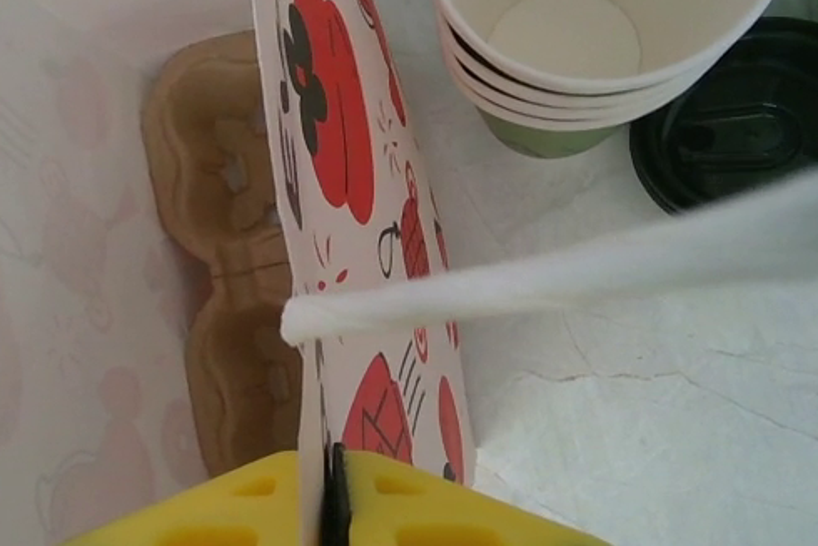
The horizontal direction the takeout coffee @ <747, 111> must move in the image to reach the brown moulded cardboard cup carrier @ <226, 219> is left.
The vertical direction in the picture that takes the brown moulded cardboard cup carrier @ <226, 219> to the takeout coffee @ <747, 111> is up.
